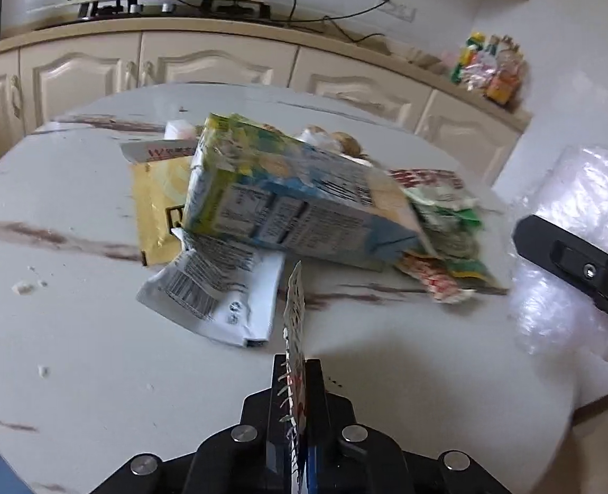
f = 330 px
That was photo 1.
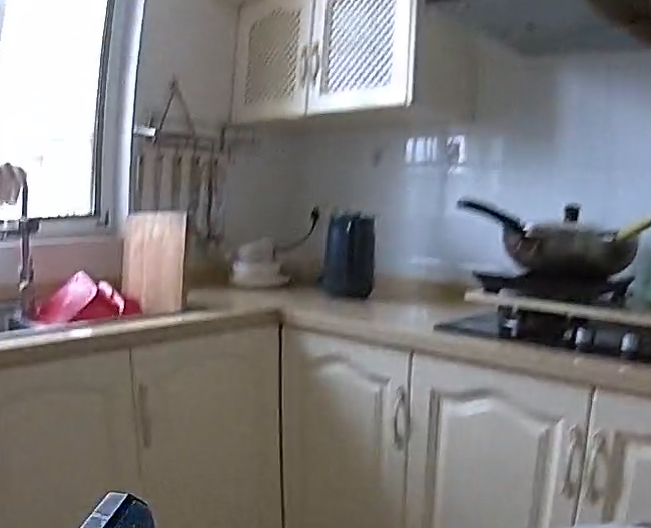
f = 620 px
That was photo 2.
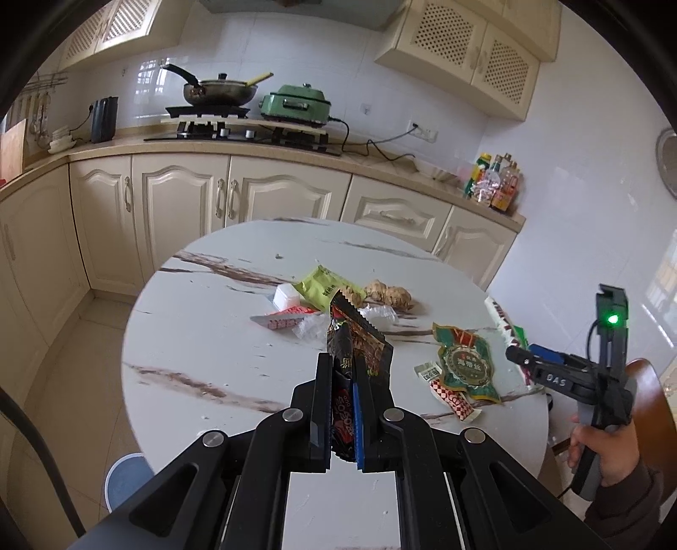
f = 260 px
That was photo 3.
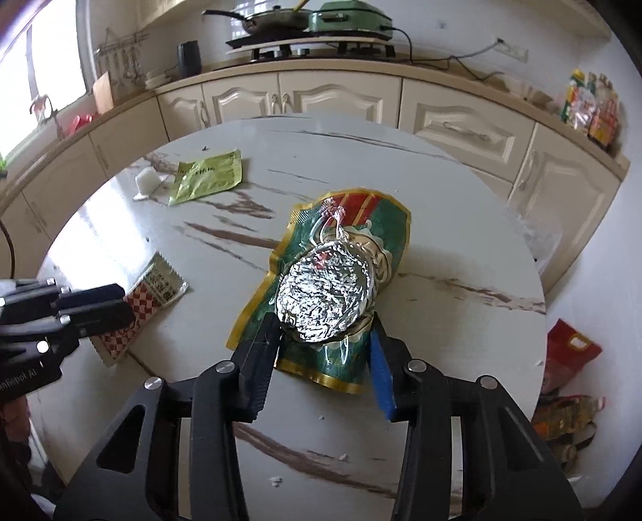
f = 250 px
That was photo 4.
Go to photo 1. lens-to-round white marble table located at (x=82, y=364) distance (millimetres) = 109
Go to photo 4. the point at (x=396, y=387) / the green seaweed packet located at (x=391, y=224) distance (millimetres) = 78
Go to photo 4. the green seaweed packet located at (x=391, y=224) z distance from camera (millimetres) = 119
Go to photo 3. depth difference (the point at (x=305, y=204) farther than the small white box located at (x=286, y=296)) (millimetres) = 582
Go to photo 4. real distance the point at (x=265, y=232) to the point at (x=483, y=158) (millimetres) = 705
